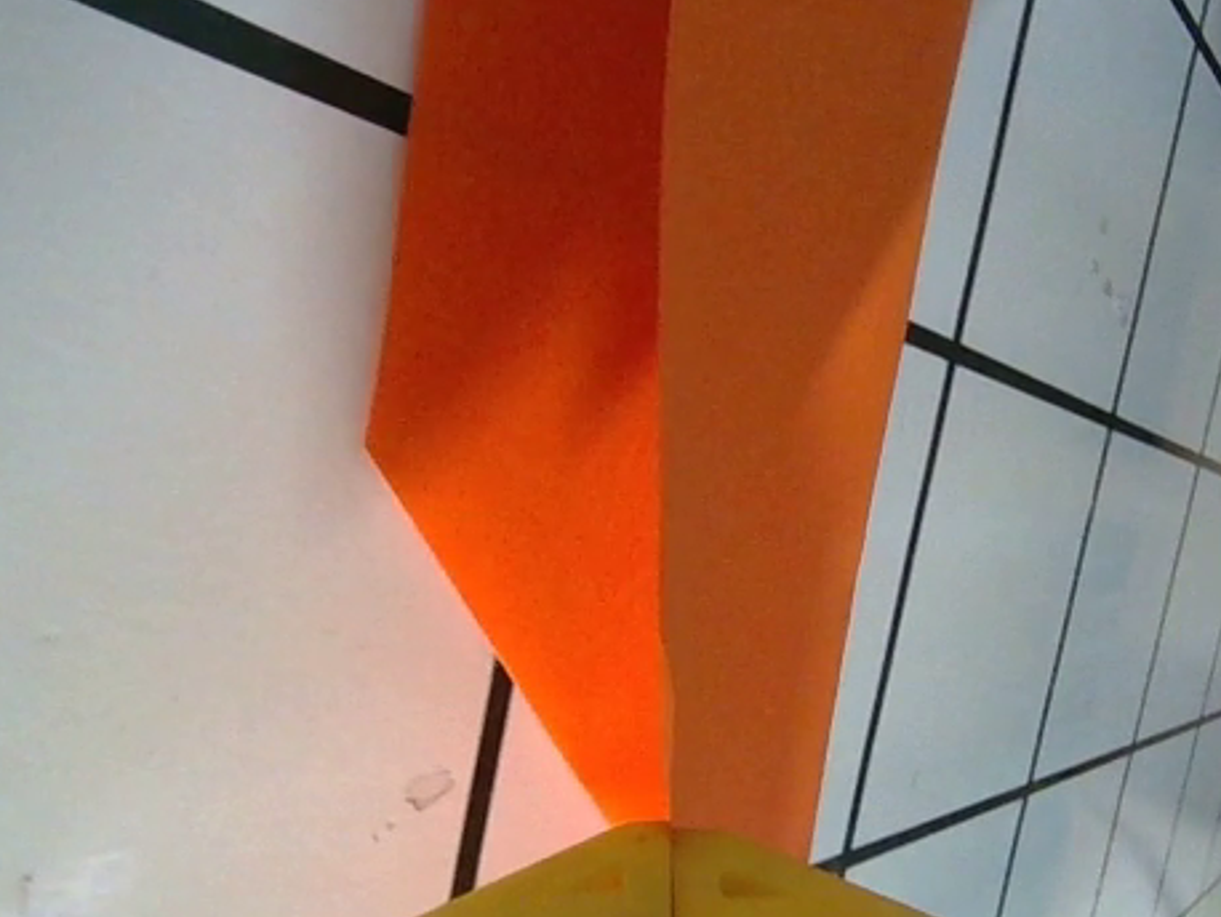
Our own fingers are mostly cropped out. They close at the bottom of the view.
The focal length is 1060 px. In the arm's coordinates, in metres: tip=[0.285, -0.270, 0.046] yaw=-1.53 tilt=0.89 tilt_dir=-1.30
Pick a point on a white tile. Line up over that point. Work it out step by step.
White tile: at (1017, 462)
Spot straight below the gripper: (405, 749)
Error right in the picture: about 0.162 m
Error up in the picture: about 0.002 m
Picture right, in the arm's axes = (cos(yaw), sin(yaw)) = (cos(-1.53), sin(-1.53)) = (0.041, -0.999)
Picture up, in the arm's axes = (-sin(yaw), cos(yaw)) = (0.999, 0.041)
Move = error right * picture right + error up * picture up = 0.162 * (0.041, -0.999) + 0.002 * (0.999, 0.041) = (0.009, -0.162) m
Target = tip + move = (0.285, -0.270) + (0.009, -0.162) = (0.294, -0.432) m
Length of the move = sqrt(0.009^2 + (-0.162)^2) = 0.162 m
Already lined up (within 0.02 m)? 0.162 >= 0.02, so no
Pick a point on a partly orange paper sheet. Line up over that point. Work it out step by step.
Partly orange paper sheet: at (686, 70)
Spot straight below the gripper: (405, 749)
Error right in the picture: about 0.038 m
Error up in the picture: about 0.073 m
Picture right, in the arm's axes = (cos(yaw), sin(yaw)) = (cos(-1.53), sin(-1.53)) = (0.041, -0.999)
Picture up, in the arm's axes = (-sin(yaw), cos(yaw)) = (0.999, 0.041)
Move = error right * picture right + error up * picture up = 0.038 * (0.041, -0.999) + 0.073 * (0.999, 0.041) = (0.074, -0.035) m
Target = tip + move = (0.285, -0.270) + (0.074, -0.035) = (0.359, -0.305) m
Length of the move = sqrt(0.074^2 + (-0.035)^2) = 0.082 m
Already lined up (within 0.02 m)? 0.082 >= 0.02, so no
